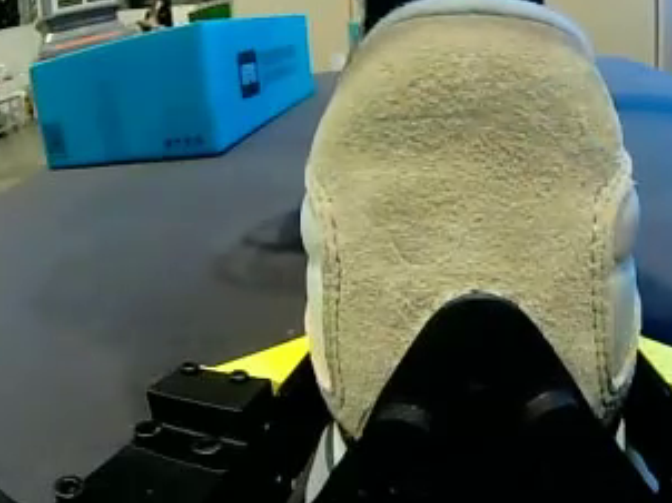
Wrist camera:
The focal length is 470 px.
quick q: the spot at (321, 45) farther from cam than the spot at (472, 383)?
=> Yes
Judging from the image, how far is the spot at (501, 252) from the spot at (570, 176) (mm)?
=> 18 mm
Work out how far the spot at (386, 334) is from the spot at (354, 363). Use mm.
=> 8 mm
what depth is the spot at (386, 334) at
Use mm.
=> 83 mm
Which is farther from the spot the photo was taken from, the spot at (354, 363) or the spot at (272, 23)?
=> The spot at (272, 23)
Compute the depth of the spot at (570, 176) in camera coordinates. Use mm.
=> 72 mm
